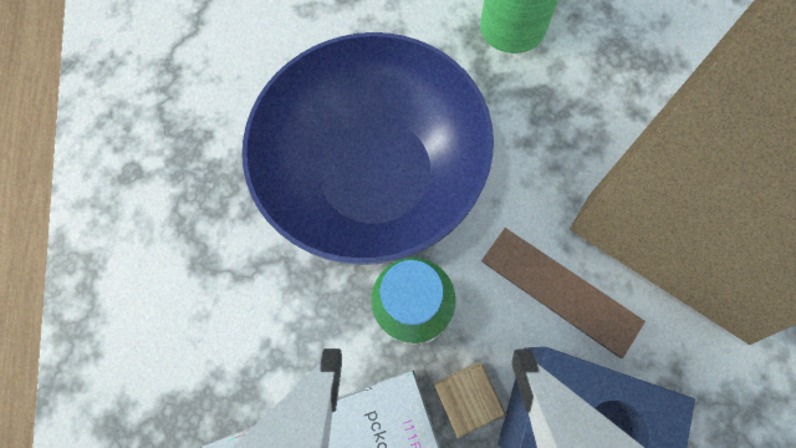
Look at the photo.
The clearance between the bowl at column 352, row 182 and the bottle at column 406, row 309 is 5 mm.
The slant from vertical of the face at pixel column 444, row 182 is 53 deg.
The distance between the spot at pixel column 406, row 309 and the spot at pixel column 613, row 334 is 170 mm.
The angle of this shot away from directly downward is 16 deg.
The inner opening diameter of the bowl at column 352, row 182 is 160 mm.
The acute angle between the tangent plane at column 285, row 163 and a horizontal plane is 46 deg.
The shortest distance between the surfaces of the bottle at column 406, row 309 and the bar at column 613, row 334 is 36 mm.
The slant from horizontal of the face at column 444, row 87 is 62 deg.
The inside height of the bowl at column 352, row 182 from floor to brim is 52 mm.
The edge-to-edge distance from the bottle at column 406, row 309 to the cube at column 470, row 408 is 25 mm.
